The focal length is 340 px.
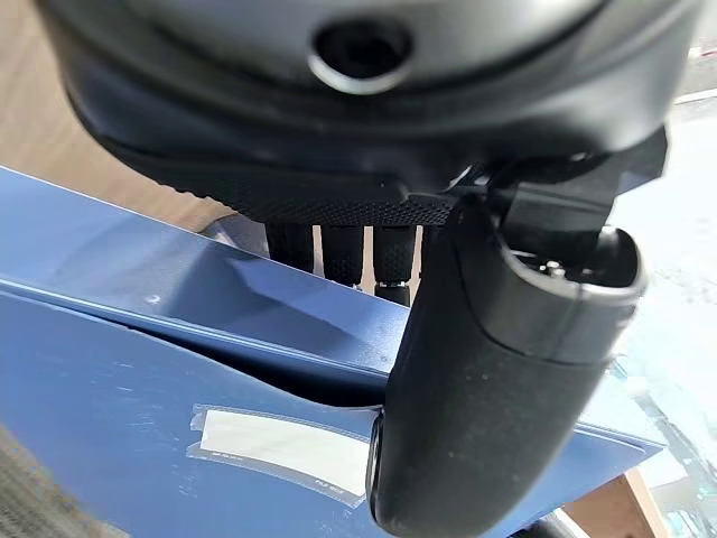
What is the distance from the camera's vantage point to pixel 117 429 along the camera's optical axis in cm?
12.8

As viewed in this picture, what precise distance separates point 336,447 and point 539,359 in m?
0.082

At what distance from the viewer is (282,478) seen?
0.131 m

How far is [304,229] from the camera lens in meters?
0.133

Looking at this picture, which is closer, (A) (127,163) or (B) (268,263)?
(A) (127,163)

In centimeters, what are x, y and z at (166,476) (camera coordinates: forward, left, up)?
(14.9, 9.2, -8.6)

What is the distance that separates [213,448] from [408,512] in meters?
0.080

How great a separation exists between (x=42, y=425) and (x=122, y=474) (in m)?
0.044

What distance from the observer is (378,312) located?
12.2cm

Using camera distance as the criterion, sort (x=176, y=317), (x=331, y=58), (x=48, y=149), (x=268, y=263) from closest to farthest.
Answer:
(x=331, y=58), (x=176, y=317), (x=268, y=263), (x=48, y=149)

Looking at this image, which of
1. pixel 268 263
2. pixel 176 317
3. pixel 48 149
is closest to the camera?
pixel 176 317

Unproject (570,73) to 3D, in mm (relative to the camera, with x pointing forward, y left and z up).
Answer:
(45, -26, 28)

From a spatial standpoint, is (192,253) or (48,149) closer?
(192,253)

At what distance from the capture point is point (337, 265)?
0.489ft

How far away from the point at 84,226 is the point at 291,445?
0.093m

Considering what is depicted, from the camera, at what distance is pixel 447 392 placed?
6.6 centimetres

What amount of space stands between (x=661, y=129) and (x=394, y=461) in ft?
0.279

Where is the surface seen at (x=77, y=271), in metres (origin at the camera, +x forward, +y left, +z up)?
(0.090, 0.080, 0.003)

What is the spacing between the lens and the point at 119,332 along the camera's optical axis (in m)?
0.094

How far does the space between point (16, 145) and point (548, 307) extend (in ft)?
0.976

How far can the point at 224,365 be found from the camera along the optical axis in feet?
0.315

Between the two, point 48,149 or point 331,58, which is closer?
point 331,58

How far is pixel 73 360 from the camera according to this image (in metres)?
0.103
